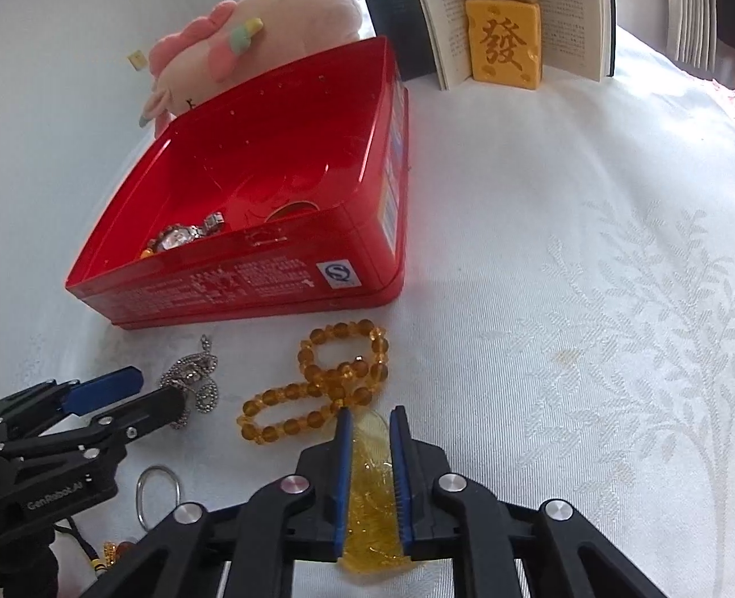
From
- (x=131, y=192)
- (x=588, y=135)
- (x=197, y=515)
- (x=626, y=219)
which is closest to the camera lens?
(x=197, y=515)

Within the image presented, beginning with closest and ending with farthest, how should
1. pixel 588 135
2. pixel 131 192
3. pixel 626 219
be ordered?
pixel 626 219 < pixel 588 135 < pixel 131 192

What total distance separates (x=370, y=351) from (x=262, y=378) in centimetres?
6.1

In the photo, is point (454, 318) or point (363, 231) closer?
point (363, 231)

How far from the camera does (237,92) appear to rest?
0.952 ft

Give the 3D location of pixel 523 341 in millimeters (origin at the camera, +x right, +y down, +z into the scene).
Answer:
(69, 18, 142)

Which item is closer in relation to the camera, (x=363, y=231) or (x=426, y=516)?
(x=426, y=516)

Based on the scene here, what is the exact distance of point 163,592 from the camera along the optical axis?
0.120 feet

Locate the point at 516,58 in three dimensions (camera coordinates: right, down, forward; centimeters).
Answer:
(13.5, -22.5, 24.4)

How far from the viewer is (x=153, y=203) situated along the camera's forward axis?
0.296 m

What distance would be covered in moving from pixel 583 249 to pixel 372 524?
0.165 m

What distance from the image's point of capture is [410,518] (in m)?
0.066

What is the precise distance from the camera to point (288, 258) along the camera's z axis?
14.9 centimetres

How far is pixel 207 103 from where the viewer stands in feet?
0.974

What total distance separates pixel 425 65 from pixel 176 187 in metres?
0.293

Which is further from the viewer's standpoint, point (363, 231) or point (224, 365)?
point (224, 365)

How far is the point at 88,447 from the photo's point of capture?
97 millimetres

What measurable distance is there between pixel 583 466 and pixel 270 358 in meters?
0.159

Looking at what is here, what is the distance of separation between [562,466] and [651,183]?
18.8 cm

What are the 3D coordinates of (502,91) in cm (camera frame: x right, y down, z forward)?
(12.1, -19.3, 26.1)

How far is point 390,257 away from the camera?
0.159 meters

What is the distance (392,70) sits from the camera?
0.694 feet

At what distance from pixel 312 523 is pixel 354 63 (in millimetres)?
328
